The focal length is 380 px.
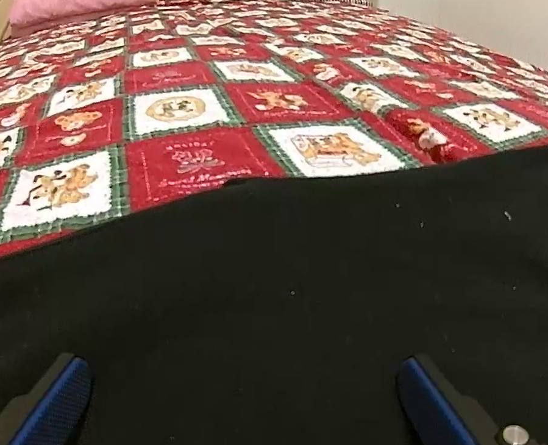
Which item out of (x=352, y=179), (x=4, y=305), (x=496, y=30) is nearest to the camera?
(x=4, y=305)

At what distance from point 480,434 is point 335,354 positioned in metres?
0.055

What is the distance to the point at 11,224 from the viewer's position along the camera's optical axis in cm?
18.3

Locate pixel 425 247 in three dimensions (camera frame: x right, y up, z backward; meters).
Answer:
(0.067, -0.010, -0.153)

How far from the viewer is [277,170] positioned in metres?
0.228

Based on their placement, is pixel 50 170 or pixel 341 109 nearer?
pixel 50 170

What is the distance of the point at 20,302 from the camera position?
0.118 meters

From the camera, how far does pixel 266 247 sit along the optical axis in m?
0.146

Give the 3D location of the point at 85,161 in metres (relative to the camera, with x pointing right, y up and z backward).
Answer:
(-0.132, 0.046, -0.238)

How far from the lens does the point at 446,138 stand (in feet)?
0.877

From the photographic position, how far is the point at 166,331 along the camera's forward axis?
4.50 inches

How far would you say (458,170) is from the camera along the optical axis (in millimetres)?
200

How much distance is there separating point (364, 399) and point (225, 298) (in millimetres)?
58

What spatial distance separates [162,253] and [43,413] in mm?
81

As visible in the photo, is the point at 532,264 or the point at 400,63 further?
the point at 400,63

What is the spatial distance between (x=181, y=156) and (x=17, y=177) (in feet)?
0.414

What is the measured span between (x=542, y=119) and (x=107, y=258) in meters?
0.392

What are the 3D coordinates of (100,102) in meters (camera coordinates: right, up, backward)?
(-0.164, 0.119, -0.320)

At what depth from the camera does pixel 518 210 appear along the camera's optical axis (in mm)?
175

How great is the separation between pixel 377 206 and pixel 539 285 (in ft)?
0.287

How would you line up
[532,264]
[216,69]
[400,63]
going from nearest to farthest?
[532,264]
[216,69]
[400,63]

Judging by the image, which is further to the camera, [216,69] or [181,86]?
[216,69]

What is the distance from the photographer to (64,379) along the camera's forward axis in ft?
0.269
